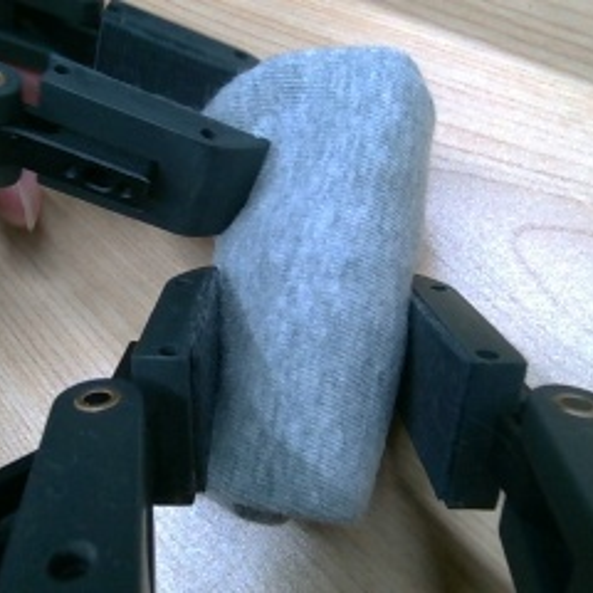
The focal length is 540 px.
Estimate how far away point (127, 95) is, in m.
0.092
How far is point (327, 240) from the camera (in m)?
0.080
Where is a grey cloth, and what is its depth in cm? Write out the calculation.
Pixel: (317, 245)
Edge pixels: (321, 50), (321, 520)
Span in pixels = 520 − 50 = 470 px
Actual span ≈ 7.1 cm
Depth = focal length × actual span ÷ span in pixels = 540 × 7.1 ÷ 470 = 8.2 cm
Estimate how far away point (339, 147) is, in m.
0.084
